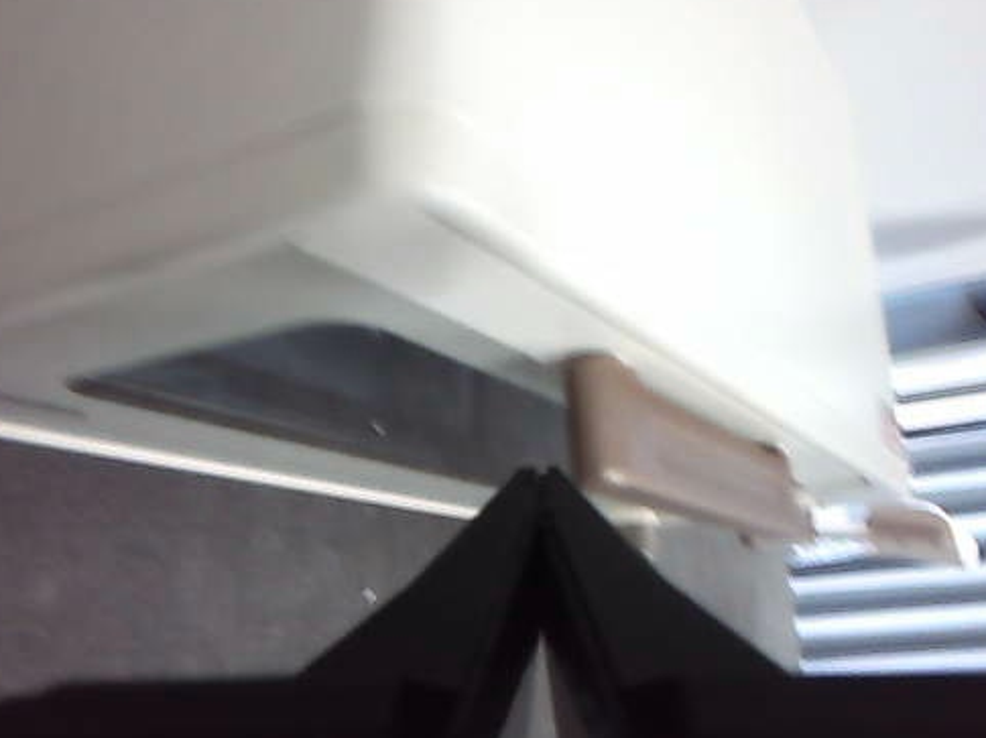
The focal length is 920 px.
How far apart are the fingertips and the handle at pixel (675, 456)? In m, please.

0.091 metres

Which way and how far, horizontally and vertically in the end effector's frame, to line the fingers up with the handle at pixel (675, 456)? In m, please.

0.030 metres right, 0.033 metres down

